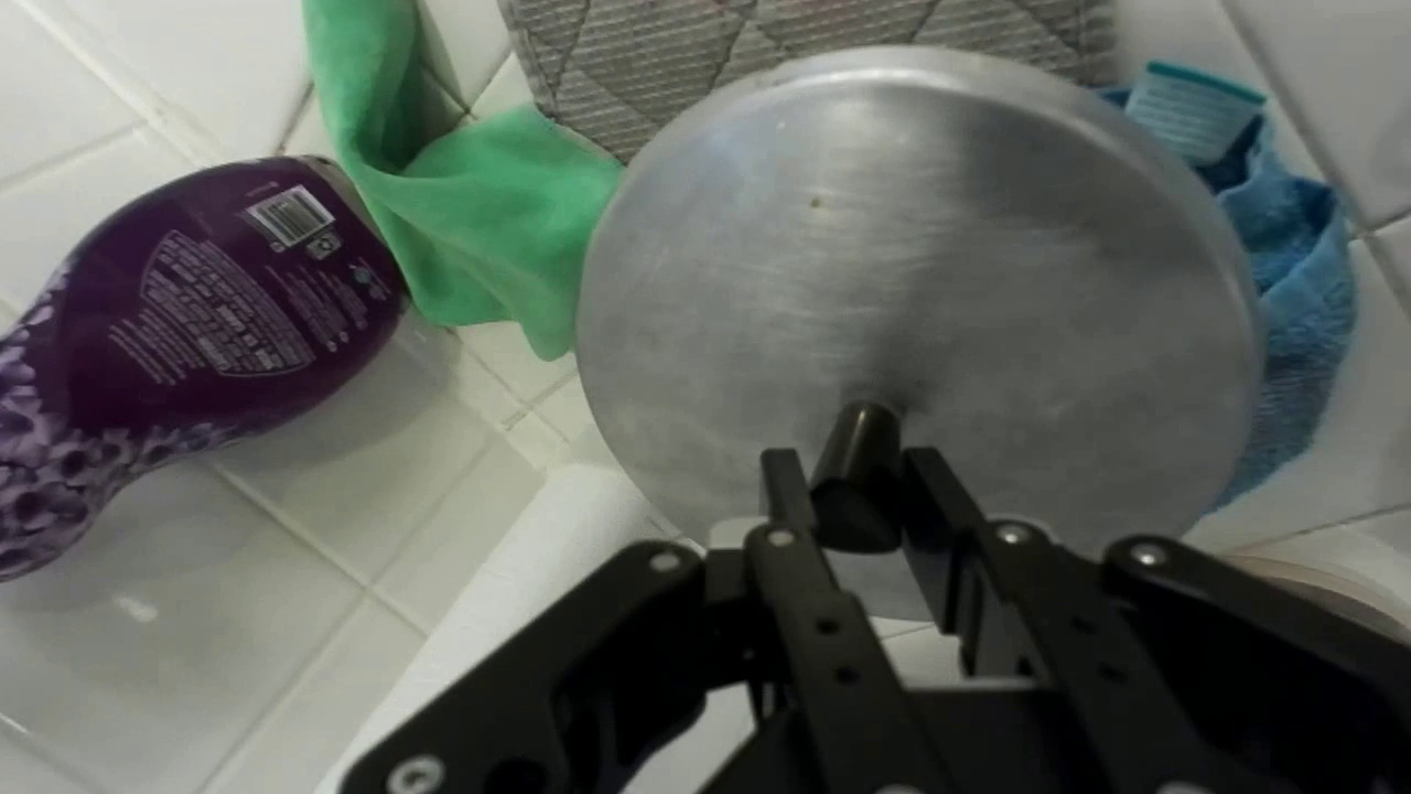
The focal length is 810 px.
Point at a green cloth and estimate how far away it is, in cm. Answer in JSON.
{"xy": [485, 222], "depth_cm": 28.9}
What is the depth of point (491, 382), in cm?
41.6
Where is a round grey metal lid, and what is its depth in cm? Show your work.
Pixel: (937, 254)
Edge pixels: (583, 278), (1256, 313)
Size in the image = √((1256 - 583)² + (313 - 278)²) = 674 px
Physical size ≈ 13.5 cm
Distance from the camera = focal length · physical size / size in the image = 810 · 13.5 / 674 = 16.2 cm
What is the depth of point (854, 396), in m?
0.179
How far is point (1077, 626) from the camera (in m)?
0.097
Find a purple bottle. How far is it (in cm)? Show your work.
Pixel: (222, 288)
Edge pixels: (89, 234), (214, 447)
Size in the image = √((214 - 89)² + (447 - 234)²) = 247 px
Physical size ≈ 8.5 cm
Distance from the camera = focal length · physical size / size in the image = 810 · 8.5 / 247 = 27.9 cm
